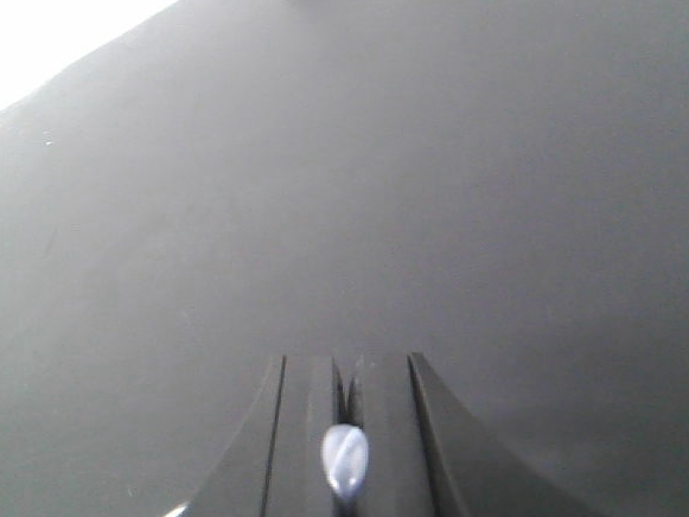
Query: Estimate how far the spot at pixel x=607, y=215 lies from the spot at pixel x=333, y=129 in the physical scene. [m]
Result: 0.186
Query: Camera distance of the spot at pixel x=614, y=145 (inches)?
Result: 10.0
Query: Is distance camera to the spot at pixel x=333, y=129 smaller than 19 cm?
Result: No.
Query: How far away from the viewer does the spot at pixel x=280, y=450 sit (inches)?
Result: 3.4
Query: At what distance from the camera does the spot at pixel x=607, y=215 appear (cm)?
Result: 23.8
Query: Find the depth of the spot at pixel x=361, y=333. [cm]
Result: 27.0
